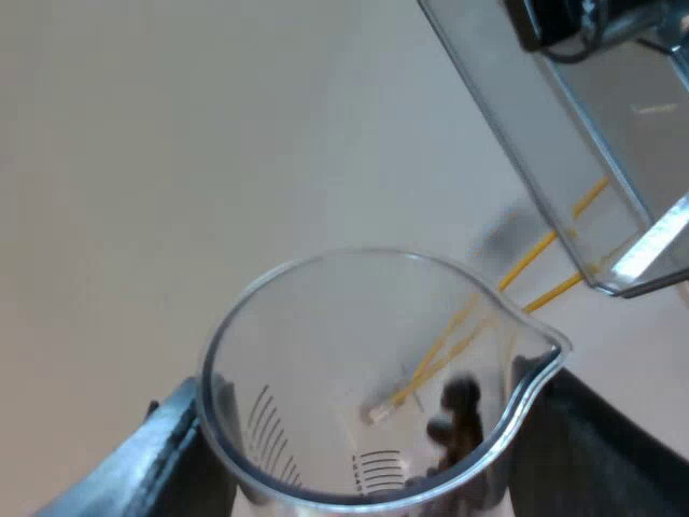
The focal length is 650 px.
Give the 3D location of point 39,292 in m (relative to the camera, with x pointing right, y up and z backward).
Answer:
(-0.435, -0.024, -0.912)

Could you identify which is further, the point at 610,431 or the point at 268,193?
the point at 268,193

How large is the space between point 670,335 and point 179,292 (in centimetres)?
69.3

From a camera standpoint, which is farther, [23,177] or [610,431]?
[23,177]

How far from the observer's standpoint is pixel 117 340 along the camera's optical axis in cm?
91.4

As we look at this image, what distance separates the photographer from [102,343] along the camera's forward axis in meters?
0.914

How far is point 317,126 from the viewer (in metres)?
0.958

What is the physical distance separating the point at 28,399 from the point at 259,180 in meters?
0.436

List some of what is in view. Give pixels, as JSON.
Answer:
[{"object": "measuring glass", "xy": [323, 355]}]

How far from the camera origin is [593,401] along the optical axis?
64 millimetres

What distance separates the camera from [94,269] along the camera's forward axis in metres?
0.921

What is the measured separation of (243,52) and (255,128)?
4.51 inches

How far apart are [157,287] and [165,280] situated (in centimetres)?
1.4

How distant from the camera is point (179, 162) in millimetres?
934

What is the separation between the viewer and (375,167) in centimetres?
95.4

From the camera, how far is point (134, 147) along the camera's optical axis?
92.6cm

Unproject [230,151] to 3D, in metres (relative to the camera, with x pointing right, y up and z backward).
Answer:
(-0.177, 0.179, -0.946)

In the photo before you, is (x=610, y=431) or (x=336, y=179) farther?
(x=336, y=179)
